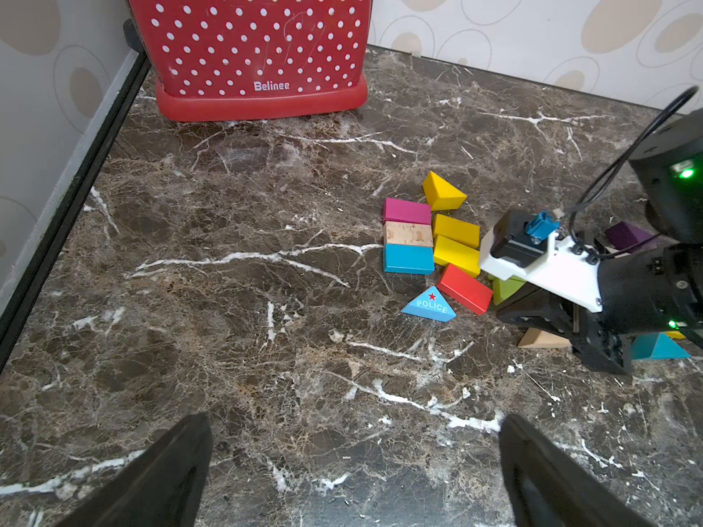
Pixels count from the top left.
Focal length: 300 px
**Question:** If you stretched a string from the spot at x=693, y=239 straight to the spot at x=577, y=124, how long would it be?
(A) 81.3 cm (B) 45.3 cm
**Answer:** B

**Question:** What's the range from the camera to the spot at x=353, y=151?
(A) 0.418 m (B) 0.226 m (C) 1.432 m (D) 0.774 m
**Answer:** A

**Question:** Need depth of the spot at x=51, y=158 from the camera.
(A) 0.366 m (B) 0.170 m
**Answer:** A

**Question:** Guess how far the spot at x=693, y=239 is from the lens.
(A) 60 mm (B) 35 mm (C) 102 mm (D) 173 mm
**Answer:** D

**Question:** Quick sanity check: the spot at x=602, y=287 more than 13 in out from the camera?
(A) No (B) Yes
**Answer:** A

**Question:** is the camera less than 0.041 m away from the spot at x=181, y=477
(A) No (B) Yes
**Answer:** A

